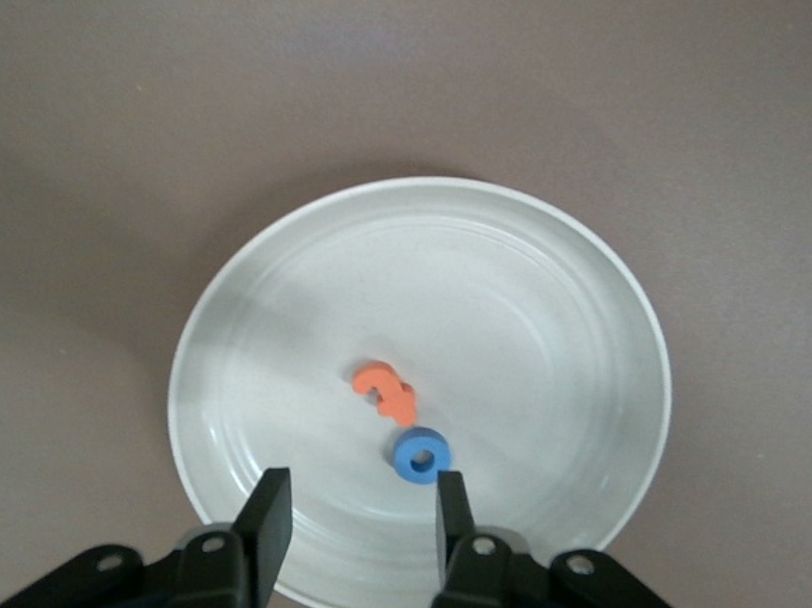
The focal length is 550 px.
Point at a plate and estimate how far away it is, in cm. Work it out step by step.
Location: (521, 330)
Opposite edges: (185, 489), (645, 295)
Apparent size = √((645 - 185)² + (489 - 295)²) = 499 px
Physical size ≈ 19.6 cm
Depth = focal length · physical size / apparent size = 550 · 19.6 / 499 = 21.6 cm
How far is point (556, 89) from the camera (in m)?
0.205
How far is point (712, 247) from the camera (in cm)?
22.5
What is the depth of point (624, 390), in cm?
22.5
